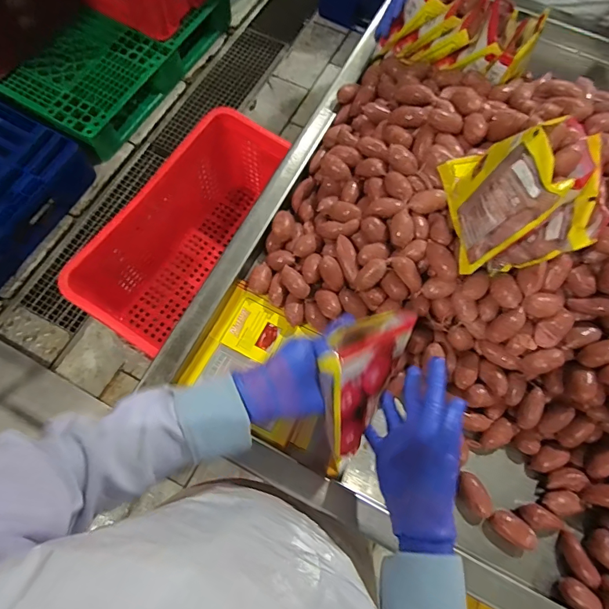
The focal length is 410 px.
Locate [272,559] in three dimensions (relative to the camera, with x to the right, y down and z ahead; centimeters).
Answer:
(-2.2, 17.4, 27.6)

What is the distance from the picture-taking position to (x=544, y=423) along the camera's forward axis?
56.0 centimetres

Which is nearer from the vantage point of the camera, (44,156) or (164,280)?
(164,280)

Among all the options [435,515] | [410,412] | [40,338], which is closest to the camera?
[435,515]

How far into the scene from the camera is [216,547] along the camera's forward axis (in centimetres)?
25.3

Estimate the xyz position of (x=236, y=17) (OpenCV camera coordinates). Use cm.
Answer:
(-32.8, -138.3, 195.7)

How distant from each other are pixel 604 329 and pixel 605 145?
23.6 cm

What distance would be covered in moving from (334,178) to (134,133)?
143.9 centimetres

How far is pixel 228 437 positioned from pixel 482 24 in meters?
0.760

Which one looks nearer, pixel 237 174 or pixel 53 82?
pixel 237 174

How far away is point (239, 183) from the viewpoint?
1083mm

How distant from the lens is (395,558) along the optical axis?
38.4 cm

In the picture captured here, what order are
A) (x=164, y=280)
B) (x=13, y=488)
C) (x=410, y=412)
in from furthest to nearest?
1. (x=164, y=280)
2. (x=410, y=412)
3. (x=13, y=488)

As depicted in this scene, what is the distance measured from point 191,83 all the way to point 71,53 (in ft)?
1.534

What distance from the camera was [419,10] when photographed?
671 millimetres

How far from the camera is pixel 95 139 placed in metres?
1.587

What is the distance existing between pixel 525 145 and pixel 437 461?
0.343 metres

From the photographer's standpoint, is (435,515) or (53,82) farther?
(53,82)

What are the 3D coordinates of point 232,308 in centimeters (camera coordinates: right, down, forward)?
(-11.2, 0.7, 63.1)

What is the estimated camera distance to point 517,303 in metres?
0.528

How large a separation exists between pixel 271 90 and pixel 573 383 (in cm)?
174.0

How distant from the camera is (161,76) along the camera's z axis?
173.9cm

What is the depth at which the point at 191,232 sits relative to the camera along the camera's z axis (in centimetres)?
103.4
